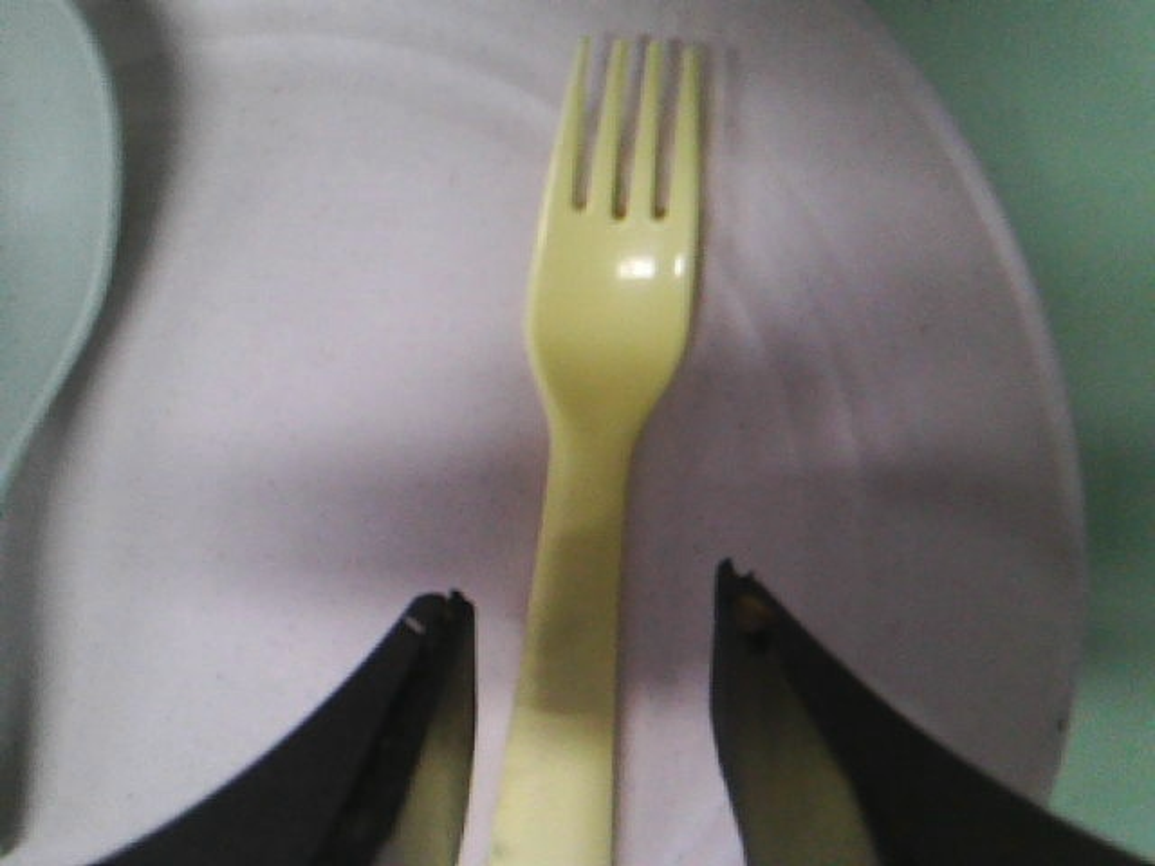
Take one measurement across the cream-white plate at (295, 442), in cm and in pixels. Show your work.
Real span ≈ 16.0 cm
Opposite edges: (42, 433), (1069, 433)
Apparent span = 1069 - 42 = 1027 px
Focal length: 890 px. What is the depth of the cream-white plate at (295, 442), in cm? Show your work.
Depth = focal length × real span / apparent span = 890 × 16.0 / 1027 = 13.9 cm
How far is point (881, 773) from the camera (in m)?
0.071
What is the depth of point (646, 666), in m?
0.153
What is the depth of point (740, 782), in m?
0.102
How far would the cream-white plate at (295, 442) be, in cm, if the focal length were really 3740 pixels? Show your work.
Depth = focal length × real span / apparent span = 3740 × 16.0 / 1027 = 58.3 cm
